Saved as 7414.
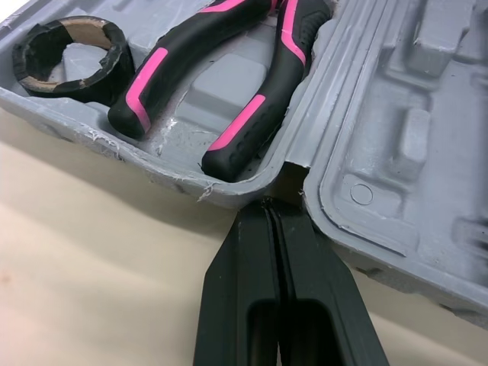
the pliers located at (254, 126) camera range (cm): 10
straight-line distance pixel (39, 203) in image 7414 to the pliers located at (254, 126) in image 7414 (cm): 8
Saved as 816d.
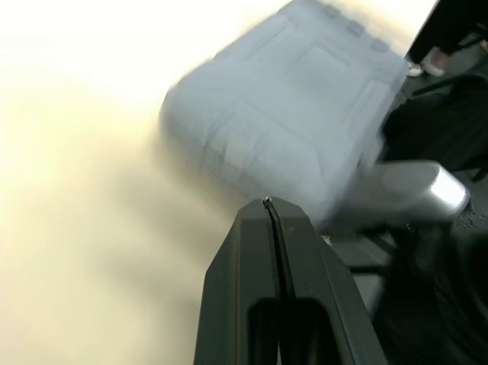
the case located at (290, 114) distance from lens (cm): 16
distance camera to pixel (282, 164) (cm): 14
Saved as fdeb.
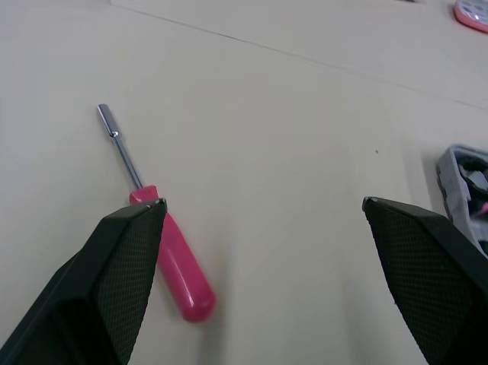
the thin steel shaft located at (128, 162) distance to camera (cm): 21
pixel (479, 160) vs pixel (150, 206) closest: pixel (150, 206)
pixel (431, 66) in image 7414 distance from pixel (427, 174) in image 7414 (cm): 5
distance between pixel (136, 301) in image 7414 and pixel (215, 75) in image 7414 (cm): 9
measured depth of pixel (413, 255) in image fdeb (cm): 7
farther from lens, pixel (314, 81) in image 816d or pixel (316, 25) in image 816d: pixel (316, 25) in image 816d
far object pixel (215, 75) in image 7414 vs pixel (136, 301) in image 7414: pixel (215, 75) in image 7414
